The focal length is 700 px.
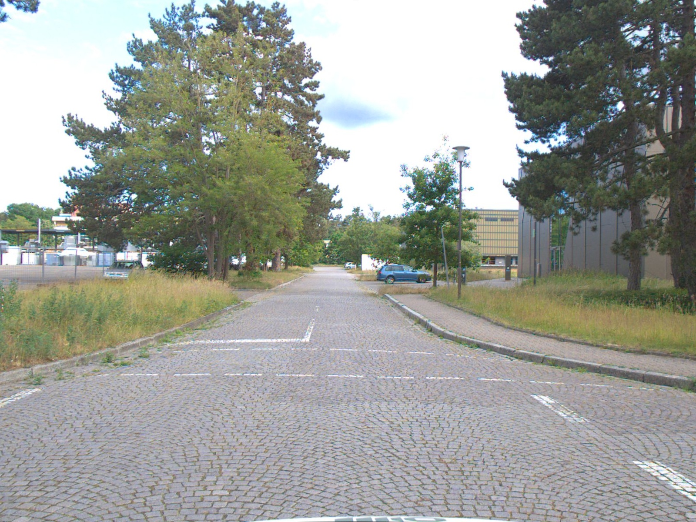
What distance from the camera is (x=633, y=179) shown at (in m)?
23.2

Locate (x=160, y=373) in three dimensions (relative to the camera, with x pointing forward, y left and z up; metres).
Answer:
(9.96, 2.65, -1.51)

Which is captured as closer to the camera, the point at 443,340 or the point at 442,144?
the point at 443,340

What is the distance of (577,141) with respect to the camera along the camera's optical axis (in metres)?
30.0

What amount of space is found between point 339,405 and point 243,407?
105 cm

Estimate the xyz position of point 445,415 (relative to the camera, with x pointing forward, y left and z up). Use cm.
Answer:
(737, -102, -154)

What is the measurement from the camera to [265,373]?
9.92m

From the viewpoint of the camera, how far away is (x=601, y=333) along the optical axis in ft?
46.9

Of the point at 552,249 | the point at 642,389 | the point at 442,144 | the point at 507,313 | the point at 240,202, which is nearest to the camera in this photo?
the point at 642,389

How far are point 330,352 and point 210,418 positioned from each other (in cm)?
532

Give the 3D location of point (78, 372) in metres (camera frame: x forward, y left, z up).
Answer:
(10.08, 3.84, -1.51)

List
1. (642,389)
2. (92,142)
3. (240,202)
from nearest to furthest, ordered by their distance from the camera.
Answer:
(642,389), (240,202), (92,142)

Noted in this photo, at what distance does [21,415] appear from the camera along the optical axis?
7259 mm

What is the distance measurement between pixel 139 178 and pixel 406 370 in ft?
113

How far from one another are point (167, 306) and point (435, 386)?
10.6 m

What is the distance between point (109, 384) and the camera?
9.03 metres

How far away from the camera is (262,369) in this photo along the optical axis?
404 inches

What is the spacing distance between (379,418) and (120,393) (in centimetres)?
328

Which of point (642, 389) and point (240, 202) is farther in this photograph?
point (240, 202)

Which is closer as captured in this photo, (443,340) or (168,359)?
(168,359)

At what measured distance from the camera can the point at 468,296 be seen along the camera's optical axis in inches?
980

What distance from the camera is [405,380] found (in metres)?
9.43

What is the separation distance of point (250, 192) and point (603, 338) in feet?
85.3
